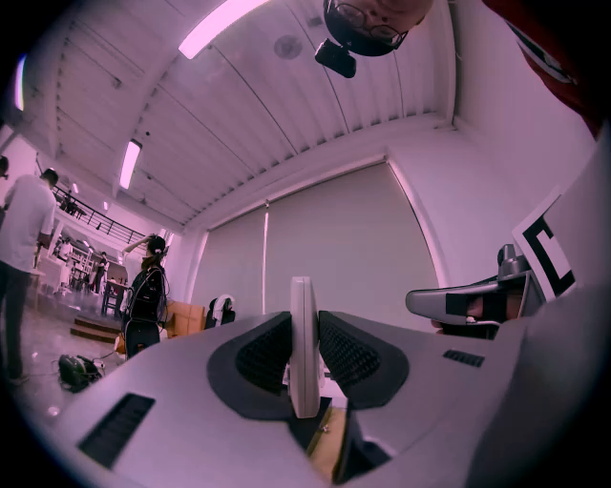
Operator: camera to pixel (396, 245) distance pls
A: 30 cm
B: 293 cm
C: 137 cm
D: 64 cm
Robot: C
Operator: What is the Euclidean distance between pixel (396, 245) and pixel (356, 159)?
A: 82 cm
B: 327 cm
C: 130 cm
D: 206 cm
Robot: C
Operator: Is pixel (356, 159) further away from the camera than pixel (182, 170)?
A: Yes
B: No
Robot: B
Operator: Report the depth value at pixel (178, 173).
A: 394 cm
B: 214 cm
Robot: B
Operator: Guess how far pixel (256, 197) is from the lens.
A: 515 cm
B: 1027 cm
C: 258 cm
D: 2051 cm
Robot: C
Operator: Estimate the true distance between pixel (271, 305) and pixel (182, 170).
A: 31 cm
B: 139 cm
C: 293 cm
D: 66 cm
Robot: C
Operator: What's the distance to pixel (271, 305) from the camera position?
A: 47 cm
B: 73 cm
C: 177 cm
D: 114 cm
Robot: C
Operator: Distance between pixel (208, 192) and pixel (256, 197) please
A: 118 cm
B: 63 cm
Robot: A
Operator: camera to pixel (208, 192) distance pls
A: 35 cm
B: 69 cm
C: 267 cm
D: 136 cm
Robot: C
